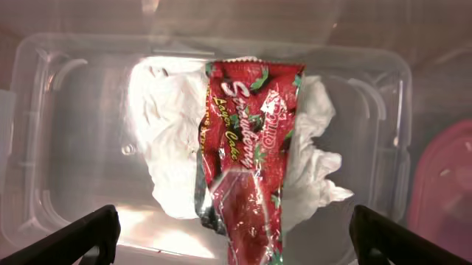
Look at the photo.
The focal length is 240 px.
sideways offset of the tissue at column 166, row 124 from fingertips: Left 5 cm
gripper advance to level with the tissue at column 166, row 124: 9 cm
